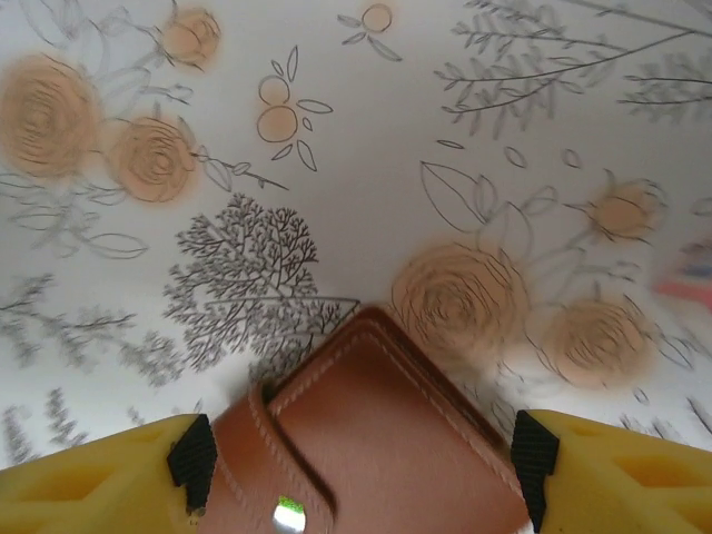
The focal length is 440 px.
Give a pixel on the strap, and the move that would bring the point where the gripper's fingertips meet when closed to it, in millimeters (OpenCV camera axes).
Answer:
(263,445), offset (-27, 13, 25)

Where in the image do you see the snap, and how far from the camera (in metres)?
(289, 514), 0.118 metres

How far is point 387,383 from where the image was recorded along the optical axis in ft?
0.375

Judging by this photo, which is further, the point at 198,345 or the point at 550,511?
the point at 198,345

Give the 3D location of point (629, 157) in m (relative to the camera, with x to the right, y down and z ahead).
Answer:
(0.076, -0.031, 0.121)

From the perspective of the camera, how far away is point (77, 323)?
0.480ft

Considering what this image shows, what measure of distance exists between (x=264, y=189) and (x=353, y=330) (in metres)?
0.053

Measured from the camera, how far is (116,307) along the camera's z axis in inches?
5.67

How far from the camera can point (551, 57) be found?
0.121 m

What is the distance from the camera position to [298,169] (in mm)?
133

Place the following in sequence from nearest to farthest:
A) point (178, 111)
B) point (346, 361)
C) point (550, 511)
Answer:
1. point (550, 511)
2. point (346, 361)
3. point (178, 111)

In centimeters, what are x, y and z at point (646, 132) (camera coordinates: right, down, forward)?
(8.0, -3.7, 12.0)

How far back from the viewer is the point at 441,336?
0.132 m

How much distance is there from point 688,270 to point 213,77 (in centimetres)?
15.0

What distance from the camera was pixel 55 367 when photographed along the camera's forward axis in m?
0.149

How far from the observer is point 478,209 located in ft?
0.417

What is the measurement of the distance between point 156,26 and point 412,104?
0.276ft

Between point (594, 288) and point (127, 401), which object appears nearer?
point (594, 288)

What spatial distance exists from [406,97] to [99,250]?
11.1 cm
